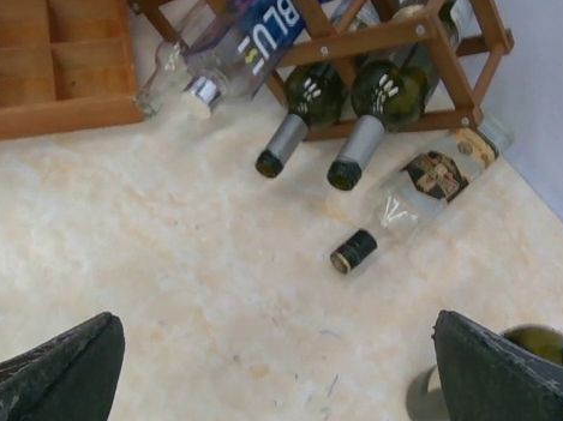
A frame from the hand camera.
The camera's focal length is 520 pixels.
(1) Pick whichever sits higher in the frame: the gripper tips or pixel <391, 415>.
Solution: the gripper tips
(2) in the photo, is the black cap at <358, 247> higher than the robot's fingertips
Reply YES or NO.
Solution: YES
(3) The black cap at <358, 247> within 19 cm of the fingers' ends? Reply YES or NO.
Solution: NO
